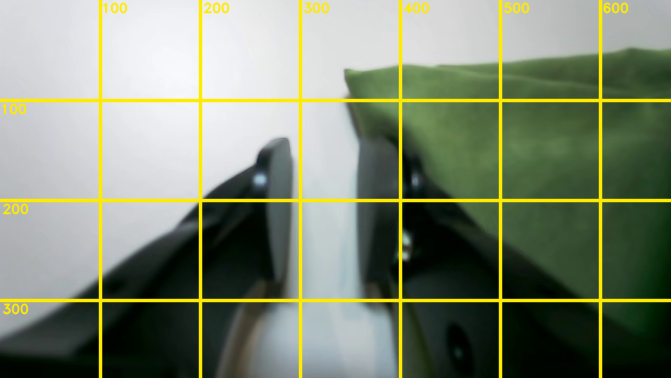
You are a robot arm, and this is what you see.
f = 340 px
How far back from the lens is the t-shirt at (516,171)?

About 13.8 centimeters.

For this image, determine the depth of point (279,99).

About 12.5 centimeters.

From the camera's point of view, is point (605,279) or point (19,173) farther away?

Point (605,279).

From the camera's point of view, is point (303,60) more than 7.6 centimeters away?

Yes.

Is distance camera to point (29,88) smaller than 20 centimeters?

Yes.

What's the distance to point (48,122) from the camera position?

About 11.1 centimeters.

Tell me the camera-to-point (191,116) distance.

About 11.9 centimeters.

